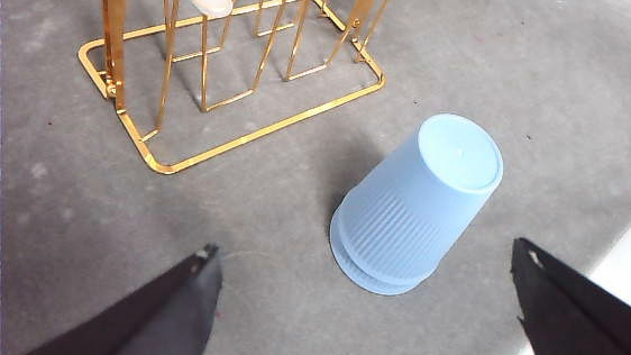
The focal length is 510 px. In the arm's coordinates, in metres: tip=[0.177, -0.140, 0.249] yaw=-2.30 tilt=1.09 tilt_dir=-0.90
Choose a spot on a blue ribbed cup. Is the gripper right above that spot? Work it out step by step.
Blue ribbed cup: pixel (398, 222)
Where the gripper would land: below the picture
Gap right in the picture: about 0.066 m
Gap up in the picture: about 0.105 m
Picture right, in the arm's axes = (cos(yaw), sin(yaw)) = (cos(-2.30), sin(-2.30)) = (-0.666, -0.746)
Picture up, in the arm's axes = (-sin(yaw), cos(yaw)) = (0.746, -0.666)
Move = gap right * picture right + gap up * picture up = 0.066 * (-0.666, -0.746) + 0.105 * (0.746, -0.666) = (0.034, -0.119) m
Goal = tip + move = (0.177, -0.140) + (0.034, -0.119) = (0.211, -0.259) m
Length of the move = sqrt(0.034^2 + (-0.119)^2) = 0.124 m
Lined up (within 0.02 m)? 0.124 >= 0.02, so no
